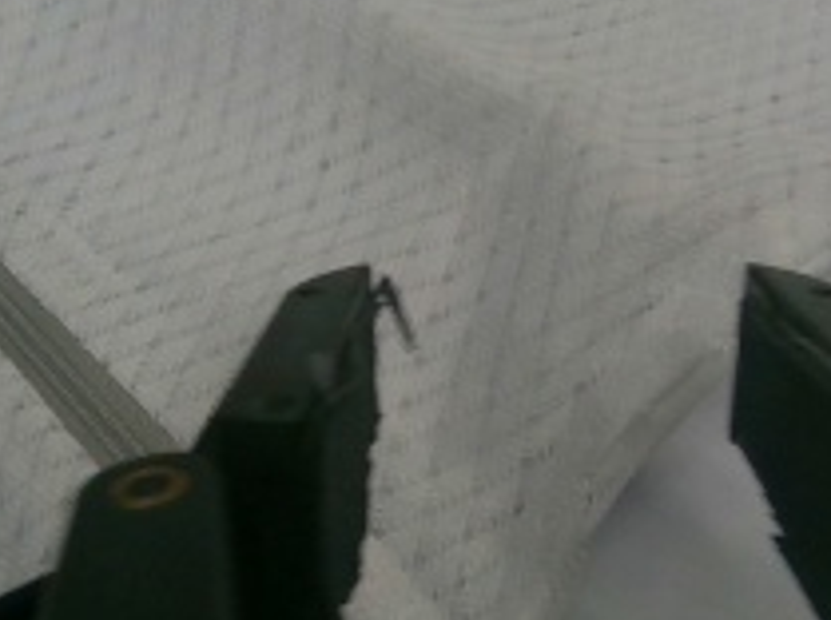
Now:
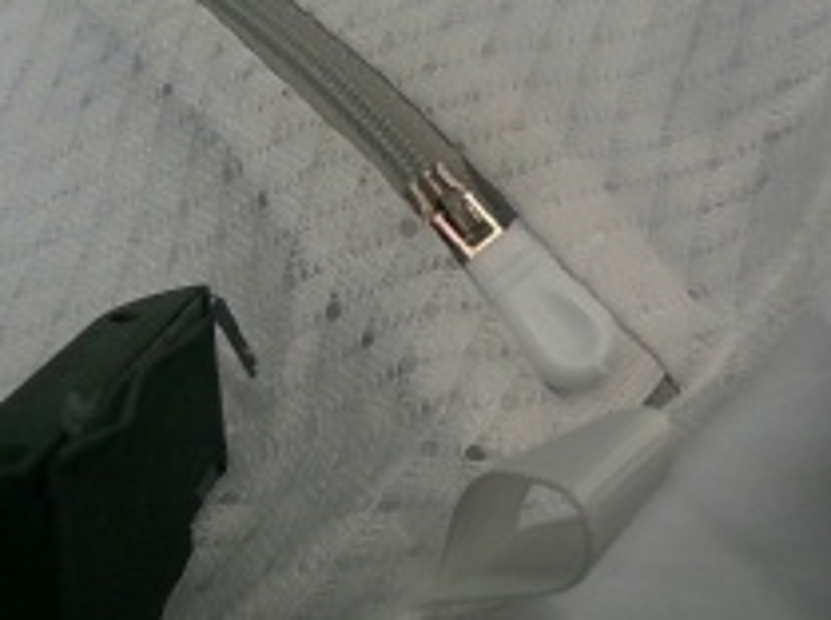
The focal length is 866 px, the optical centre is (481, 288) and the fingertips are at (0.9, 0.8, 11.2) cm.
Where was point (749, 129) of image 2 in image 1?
[507, 457]
